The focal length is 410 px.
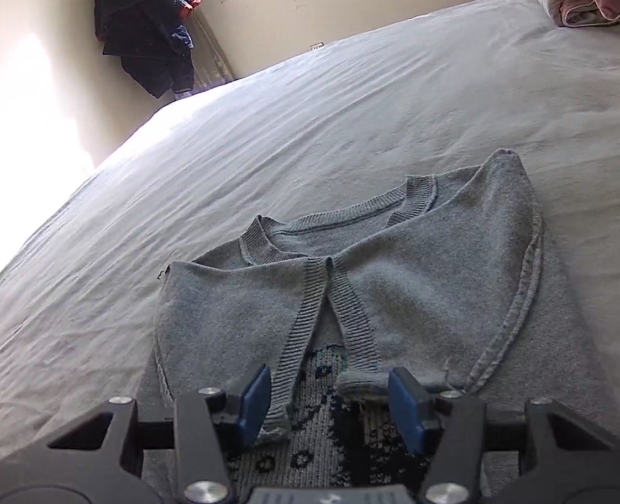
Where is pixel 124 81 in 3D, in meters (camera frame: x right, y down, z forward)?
(-1.123, -1.036, 2.141)

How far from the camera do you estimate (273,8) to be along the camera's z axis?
215.3 centimetres

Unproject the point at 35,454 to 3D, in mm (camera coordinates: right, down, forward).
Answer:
(-52, 37, 57)

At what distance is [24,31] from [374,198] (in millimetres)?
2239

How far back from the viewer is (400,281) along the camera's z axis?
248mm

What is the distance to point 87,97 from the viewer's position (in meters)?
1.912

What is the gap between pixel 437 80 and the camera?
0.558 metres

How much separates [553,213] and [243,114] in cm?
78.8

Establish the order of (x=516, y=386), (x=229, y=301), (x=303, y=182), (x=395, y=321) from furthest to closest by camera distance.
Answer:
(x=303, y=182) → (x=229, y=301) → (x=395, y=321) → (x=516, y=386)

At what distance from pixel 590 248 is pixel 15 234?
1948 millimetres

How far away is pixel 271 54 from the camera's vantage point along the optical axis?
92.24 inches

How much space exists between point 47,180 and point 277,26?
156.7cm

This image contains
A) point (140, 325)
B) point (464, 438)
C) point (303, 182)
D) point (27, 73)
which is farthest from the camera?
point (27, 73)

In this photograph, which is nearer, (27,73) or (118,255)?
(118,255)

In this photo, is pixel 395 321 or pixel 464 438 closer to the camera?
pixel 464 438

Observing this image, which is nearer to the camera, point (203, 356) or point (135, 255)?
point (203, 356)

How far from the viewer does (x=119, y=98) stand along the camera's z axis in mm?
2111

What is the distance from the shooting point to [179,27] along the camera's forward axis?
6.656ft

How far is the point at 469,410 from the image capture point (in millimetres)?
80

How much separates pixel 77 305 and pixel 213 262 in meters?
0.253

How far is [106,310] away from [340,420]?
0.349 m

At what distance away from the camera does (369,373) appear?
19.8cm

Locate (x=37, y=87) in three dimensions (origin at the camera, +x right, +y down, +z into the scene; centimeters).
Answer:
(-138.4, -84.9, 161.8)
